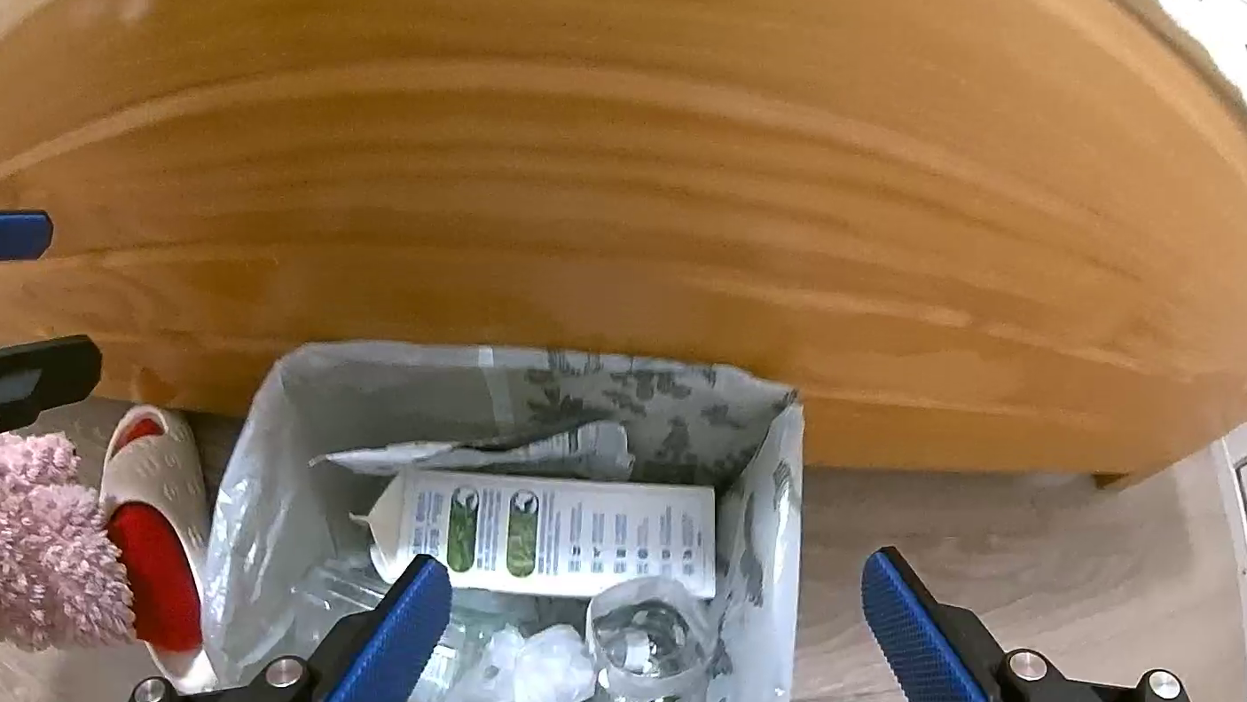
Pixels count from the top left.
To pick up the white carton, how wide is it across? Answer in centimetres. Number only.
6.7

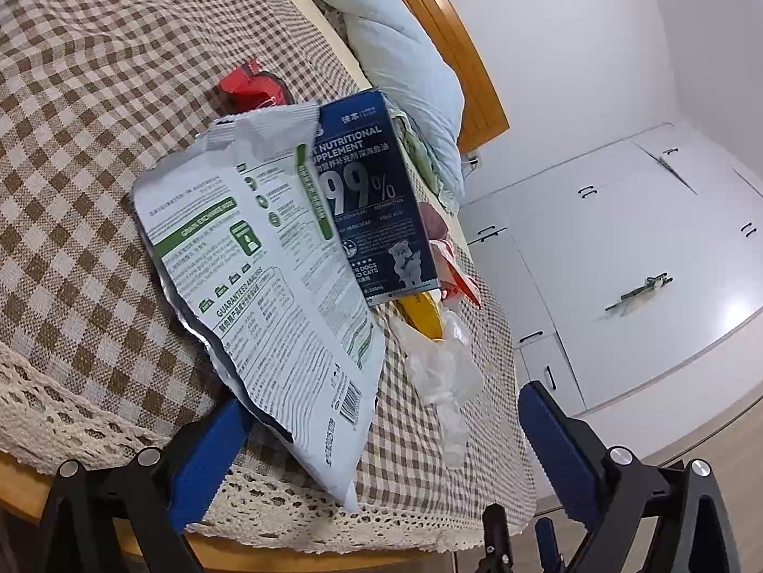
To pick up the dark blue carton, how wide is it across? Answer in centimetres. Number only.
5.1

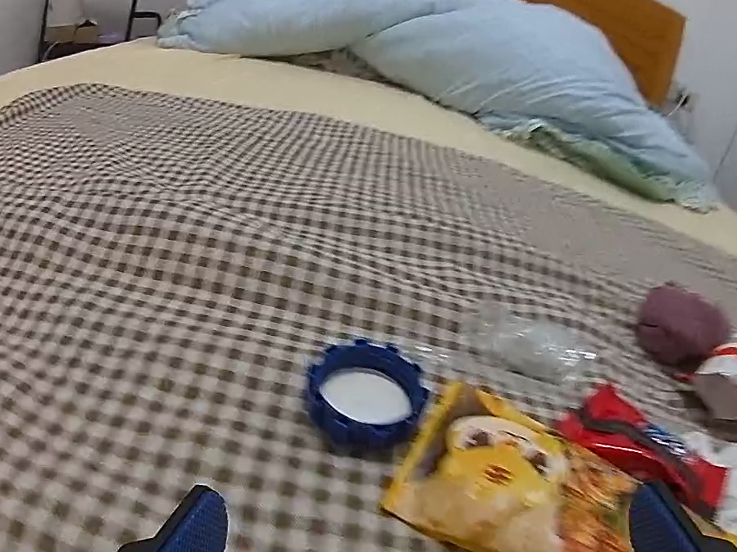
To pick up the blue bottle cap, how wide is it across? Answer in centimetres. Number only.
5.3

